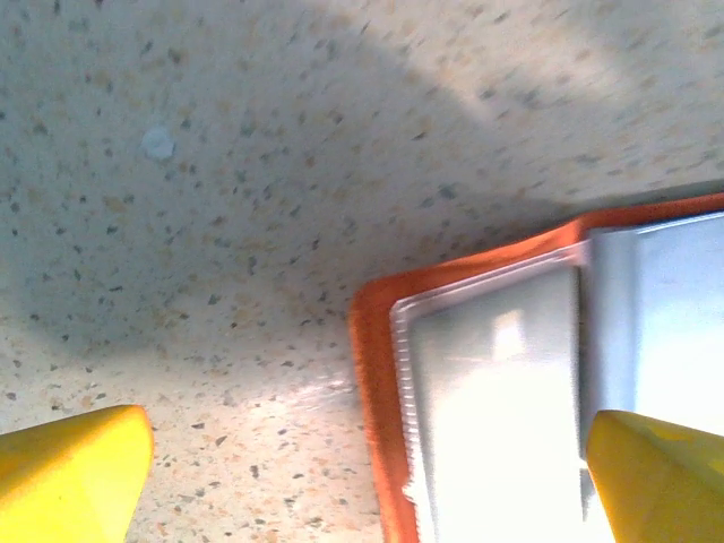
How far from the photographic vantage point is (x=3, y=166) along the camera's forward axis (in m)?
0.101

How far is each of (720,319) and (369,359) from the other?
0.332 feet

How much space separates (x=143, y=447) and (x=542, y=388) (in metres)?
0.105

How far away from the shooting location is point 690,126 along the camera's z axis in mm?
121

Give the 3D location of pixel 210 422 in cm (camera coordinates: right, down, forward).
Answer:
(-4.2, 4.3, 12.3)

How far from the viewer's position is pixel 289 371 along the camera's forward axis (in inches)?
4.83

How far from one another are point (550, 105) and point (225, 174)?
85mm

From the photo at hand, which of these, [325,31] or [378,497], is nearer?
[325,31]

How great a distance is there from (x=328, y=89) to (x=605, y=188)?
0.080m

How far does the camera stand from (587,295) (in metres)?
0.120

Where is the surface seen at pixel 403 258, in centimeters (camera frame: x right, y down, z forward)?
(1.1, -0.3, 11.9)

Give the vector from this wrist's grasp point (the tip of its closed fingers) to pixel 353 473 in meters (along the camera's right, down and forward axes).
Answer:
(-0.004, 0.027, 0.040)

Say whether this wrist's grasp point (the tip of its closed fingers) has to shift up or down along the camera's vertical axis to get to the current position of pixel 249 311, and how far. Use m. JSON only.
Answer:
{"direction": "up", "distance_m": 0.023}

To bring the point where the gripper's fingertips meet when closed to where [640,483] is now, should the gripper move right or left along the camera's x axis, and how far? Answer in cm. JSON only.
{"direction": "right", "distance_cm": 4.8}

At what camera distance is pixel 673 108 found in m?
0.119

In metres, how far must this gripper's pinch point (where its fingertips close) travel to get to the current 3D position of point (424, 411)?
0.036

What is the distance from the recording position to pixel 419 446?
0.417ft

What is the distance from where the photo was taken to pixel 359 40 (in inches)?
4.12

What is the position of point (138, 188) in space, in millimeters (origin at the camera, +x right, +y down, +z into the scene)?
(-54, -20, 106)

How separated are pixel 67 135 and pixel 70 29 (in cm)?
2.3

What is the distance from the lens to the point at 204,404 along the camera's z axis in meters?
0.122

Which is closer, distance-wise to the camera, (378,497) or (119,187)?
(119,187)

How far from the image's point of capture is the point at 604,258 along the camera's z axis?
11.5 cm

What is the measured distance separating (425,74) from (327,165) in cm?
3.3
